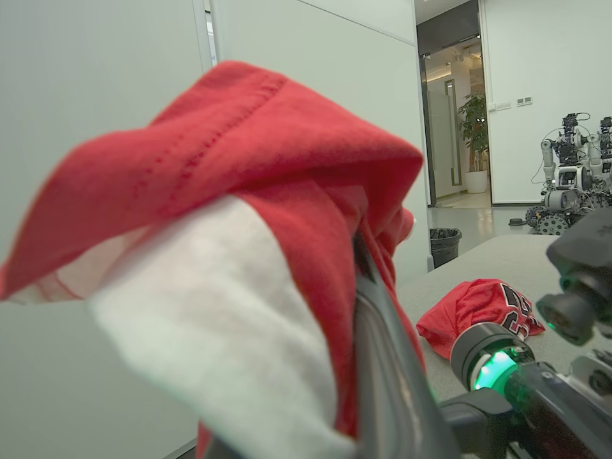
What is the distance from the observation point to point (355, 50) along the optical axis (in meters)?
1.126

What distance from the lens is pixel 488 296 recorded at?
485 millimetres

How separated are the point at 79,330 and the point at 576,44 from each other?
451.9cm

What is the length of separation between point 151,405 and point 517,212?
393.9cm

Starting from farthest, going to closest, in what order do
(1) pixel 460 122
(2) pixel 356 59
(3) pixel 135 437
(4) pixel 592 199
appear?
1. (1) pixel 460 122
2. (4) pixel 592 199
3. (2) pixel 356 59
4. (3) pixel 135 437

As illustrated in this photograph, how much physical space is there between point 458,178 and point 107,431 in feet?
15.865

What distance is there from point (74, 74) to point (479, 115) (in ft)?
15.304

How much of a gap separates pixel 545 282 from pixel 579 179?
2.251m

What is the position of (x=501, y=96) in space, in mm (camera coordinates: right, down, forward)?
(2403, -1636, 3620)

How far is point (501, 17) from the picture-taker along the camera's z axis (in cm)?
344.8

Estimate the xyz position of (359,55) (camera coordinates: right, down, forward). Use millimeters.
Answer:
(204, -658, 1141)

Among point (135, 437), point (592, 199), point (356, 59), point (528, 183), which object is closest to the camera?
point (135, 437)

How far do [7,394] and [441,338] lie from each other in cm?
75.1

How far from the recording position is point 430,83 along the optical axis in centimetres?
448.3

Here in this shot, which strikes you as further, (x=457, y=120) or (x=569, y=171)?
(x=457, y=120)

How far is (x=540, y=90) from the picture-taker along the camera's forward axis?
10.743 feet

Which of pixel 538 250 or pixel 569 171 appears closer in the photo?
pixel 538 250

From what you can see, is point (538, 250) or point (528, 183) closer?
point (538, 250)

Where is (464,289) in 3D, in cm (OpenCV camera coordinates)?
(26.6, 10.0, 51.2)

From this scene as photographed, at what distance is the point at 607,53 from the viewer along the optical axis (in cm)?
273.7

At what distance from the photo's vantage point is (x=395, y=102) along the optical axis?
1.298 meters

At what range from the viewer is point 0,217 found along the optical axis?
0.535 meters

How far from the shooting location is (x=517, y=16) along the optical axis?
3310 mm
